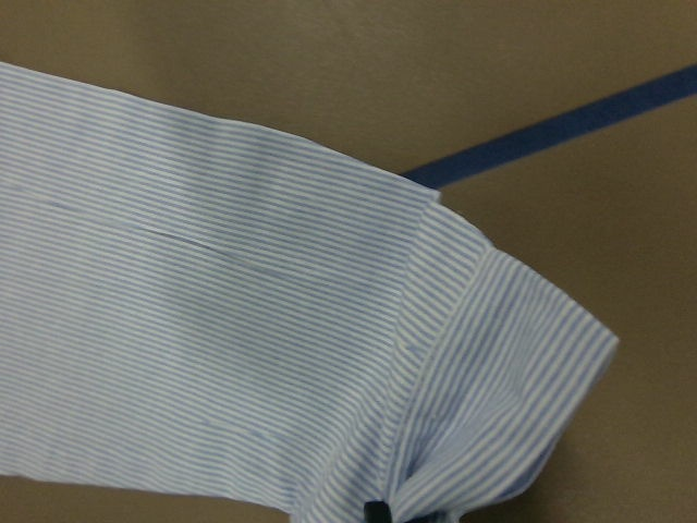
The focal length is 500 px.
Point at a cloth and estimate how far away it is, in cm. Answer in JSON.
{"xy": [247, 315], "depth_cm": 20.0}
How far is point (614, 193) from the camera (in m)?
0.182
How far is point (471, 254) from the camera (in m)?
0.177
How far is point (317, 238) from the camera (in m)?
0.195
